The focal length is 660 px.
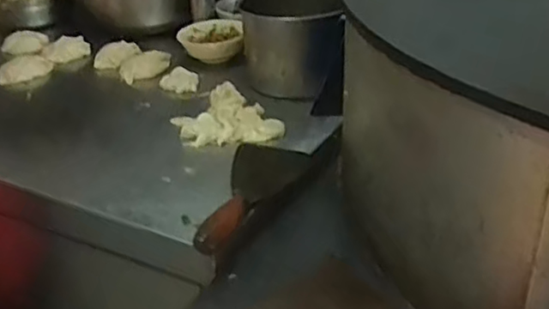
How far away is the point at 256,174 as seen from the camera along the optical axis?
655 mm

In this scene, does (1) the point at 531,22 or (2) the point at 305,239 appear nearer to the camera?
(2) the point at 305,239

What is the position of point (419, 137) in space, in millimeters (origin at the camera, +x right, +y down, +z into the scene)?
(97, -11, 451)

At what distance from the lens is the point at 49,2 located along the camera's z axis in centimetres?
101.5

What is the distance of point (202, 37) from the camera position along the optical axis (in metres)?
0.92

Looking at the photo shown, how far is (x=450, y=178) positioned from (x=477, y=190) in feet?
0.07

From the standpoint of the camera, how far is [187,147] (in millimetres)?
707

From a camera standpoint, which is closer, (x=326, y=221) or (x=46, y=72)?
(x=326, y=221)

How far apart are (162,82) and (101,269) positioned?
0.50m

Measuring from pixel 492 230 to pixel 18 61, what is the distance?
2.329 feet

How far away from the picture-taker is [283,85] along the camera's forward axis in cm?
80.8

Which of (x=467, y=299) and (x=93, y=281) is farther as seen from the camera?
(x=93, y=281)

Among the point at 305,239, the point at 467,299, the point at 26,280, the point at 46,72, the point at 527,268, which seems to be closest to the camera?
the point at 527,268

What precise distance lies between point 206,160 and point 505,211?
352mm

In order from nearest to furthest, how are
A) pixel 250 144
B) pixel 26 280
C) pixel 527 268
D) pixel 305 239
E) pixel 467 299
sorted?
pixel 527 268 → pixel 467 299 → pixel 305 239 → pixel 250 144 → pixel 26 280

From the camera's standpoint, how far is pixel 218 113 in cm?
74.0

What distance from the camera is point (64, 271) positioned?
1.16 metres

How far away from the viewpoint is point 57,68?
907mm

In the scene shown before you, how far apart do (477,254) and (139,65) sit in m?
0.58

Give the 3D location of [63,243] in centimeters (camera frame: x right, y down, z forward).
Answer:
(-36.7, 15.5, 113.3)

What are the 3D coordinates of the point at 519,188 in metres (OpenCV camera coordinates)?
(0.140, 0.019, 0.388)

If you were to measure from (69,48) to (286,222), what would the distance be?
1.645 ft

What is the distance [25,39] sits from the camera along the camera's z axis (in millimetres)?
984
